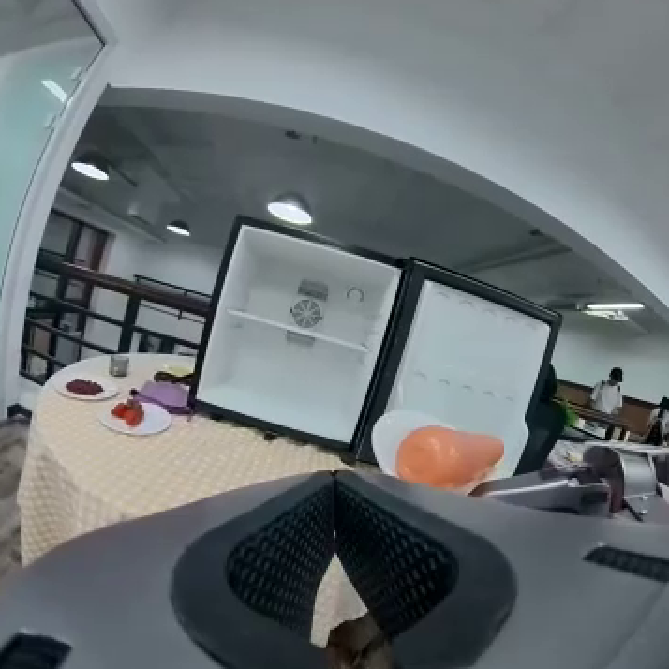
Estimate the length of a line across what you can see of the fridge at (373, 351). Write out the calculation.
Real size ≈ 43.1 cm
Edges: (344, 448), (401, 260)
Size in pixels = √((401 - 344)² + (448 - 260)²) = 196 px
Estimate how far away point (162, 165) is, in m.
3.301
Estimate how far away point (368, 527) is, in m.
0.083
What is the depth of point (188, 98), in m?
1.211
